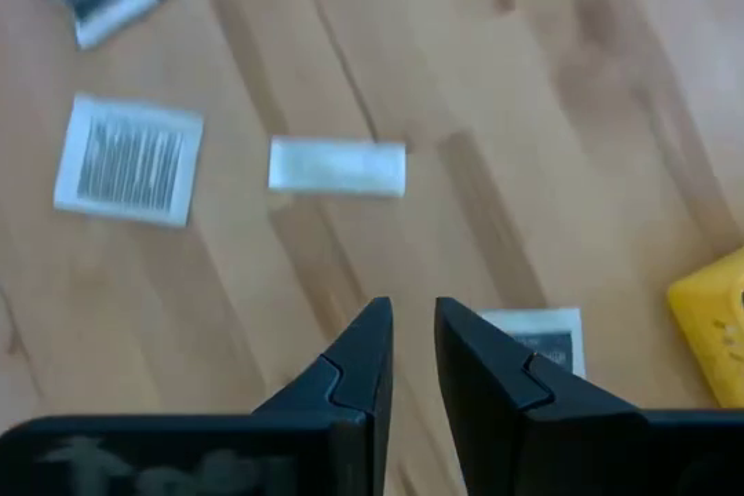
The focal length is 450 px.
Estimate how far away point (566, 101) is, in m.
0.209
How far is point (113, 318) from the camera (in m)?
0.194
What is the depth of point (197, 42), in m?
0.201
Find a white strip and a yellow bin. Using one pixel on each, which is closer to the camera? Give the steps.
White strip: at (317, 166), depth: about 20.2 cm
Yellow bin: at (715, 323), depth: about 17.3 cm
Comparison: 17.3 < 20.2
Closer to the camera: yellow bin
